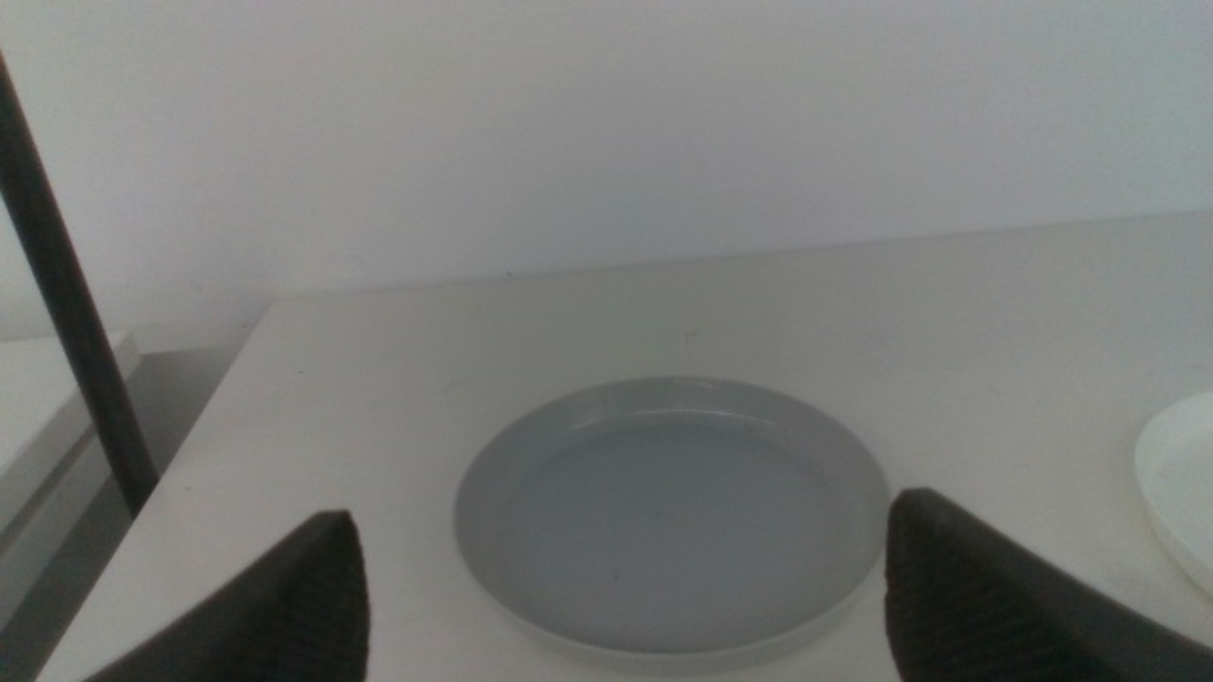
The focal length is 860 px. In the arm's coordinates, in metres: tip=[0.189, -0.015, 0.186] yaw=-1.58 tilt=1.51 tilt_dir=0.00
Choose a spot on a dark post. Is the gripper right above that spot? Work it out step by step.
Dark post: pixel (71, 302)
Where the gripper would land: below the picture
Gap right in the picture ≈ -0.254 m
Gap up in the picture ≈ 0.276 m
Picture right, in the arm's axes = (cos(yaw), sin(yaw)) = (cos(-1.58), sin(-1.58)) = (-0.009, -1.000)
Picture up, in the arm's axes = (-sin(yaw), cos(yaw)) = (1.000, -0.009)
Move = gap right × picture right + gap up × picture up = -0.254 × (-0.009, -1.000) + 0.276 × (1.000, -0.009) = (0.278, 0.252) m
Goal = tip + move = (0.189, -0.015) + (0.278, 0.252) = (0.467, 0.237) m
Distance to move = √(0.278² + 0.252²) = 0.375 m
Lined up (within 0.02 m)? 0.375 ≥ 0.02, so no
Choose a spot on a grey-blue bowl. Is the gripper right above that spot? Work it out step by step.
Grey-blue bowl: pixel (675, 512)
Where the gripper would land: below the picture
Gap right in the picture ≈ 0.019 m
Gap up in the picture ≈ 0.221 m
Picture right, in the arm's axes = (cos(yaw), sin(yaw)) = (cos(-1.58), sin(-1.58)) = (-0.009, -1.000)
Picture up, in the arm's axes = (-sin(yaw), cos(yaw)) = (1.000, -0.009)
Move = gap right × picture right + gap up × picture up = 0.019 × (-0.009, -1.000) + 0.221 × (1.000, -0.009) = (0.221, -0.021) m
Goal = tip + move = (0.189, -0.015) + (0.221, -0.021) = (0.410, -0.036) m
Distance to move = √(0.221² + (-0.021)²) = 0.222 m
Lined up (within 0.02 m)? 0.222 ≥ 0.02, so no
